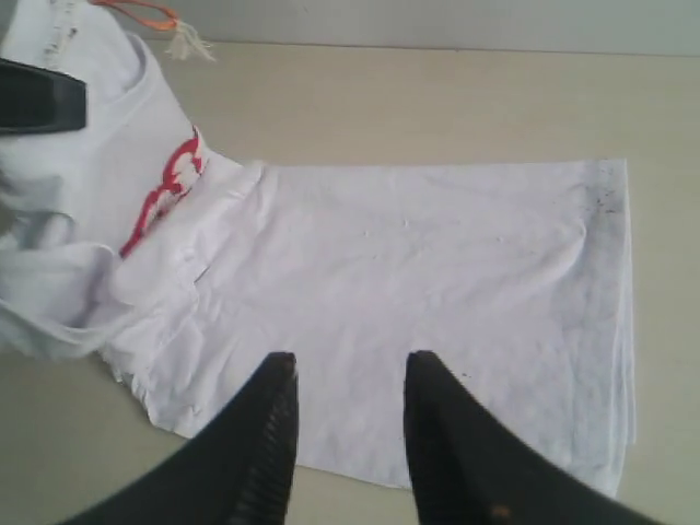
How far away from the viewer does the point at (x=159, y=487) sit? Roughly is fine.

about 7 centimetres

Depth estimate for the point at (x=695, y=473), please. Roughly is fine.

about 31 centimetres

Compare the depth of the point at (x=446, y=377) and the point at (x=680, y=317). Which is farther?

the point at (x=680, y=317)

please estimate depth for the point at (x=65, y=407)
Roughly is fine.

about 44 centimetres

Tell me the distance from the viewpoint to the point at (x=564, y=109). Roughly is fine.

about 46 centimetres

